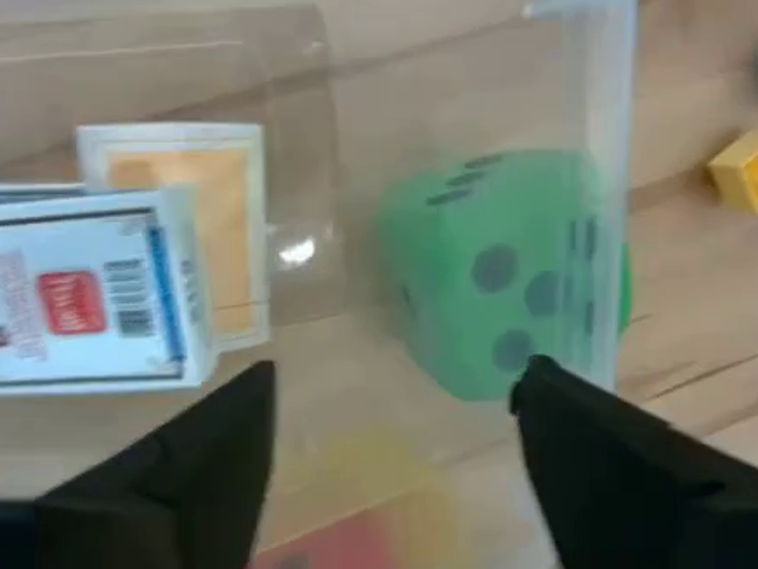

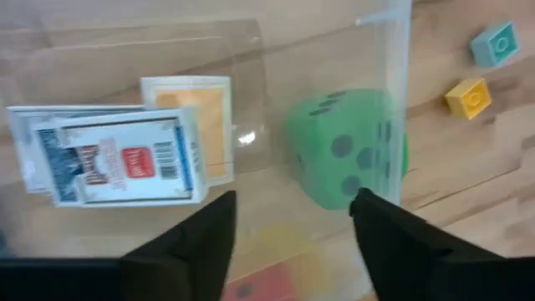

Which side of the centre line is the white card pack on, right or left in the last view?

left

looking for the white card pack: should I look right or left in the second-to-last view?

left

